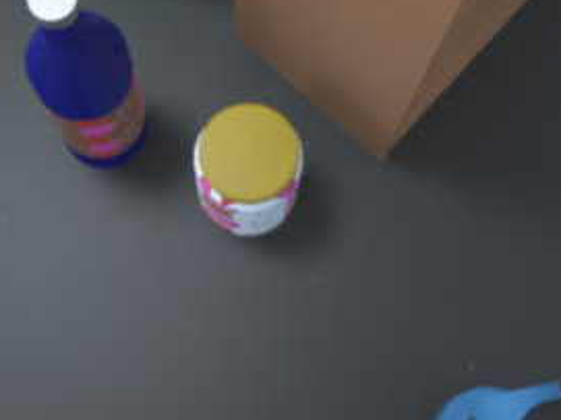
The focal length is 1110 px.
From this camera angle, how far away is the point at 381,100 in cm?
86.3

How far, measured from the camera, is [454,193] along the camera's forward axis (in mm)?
991

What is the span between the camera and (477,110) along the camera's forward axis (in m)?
1.008

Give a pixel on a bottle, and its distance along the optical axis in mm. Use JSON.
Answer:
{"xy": [83, 77], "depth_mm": 778}

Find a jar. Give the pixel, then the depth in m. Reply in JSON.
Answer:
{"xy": [247, 168], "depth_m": 0.853}

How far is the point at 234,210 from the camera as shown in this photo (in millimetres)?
870

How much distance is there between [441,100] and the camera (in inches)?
39.71

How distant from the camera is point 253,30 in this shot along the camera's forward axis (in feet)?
3.156

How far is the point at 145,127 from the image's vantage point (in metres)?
0.972
